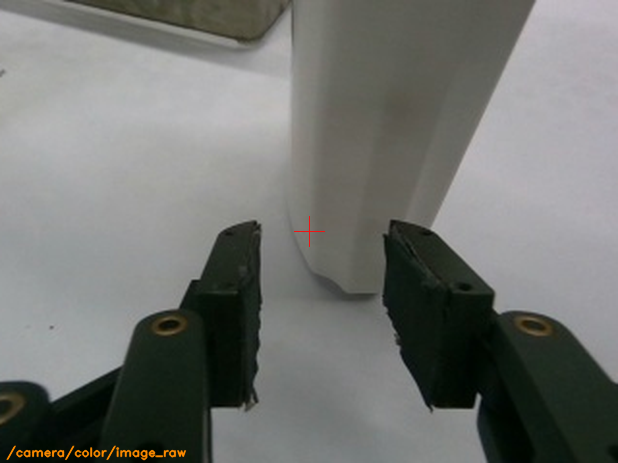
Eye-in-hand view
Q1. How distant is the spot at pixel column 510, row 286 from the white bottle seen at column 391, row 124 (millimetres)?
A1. 100

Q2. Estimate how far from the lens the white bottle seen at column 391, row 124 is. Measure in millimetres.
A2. 107

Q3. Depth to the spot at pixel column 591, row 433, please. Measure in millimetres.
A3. 50

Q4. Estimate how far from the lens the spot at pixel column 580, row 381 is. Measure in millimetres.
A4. 58

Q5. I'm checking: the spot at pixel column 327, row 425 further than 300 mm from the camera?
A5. No

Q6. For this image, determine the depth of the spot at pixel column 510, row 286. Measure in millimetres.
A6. 171

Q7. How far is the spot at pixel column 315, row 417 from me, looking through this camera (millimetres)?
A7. 143

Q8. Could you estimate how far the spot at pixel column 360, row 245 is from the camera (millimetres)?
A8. 144

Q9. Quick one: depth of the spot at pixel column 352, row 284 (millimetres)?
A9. 159

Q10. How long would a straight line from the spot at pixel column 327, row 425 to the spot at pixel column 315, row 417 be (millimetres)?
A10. 5

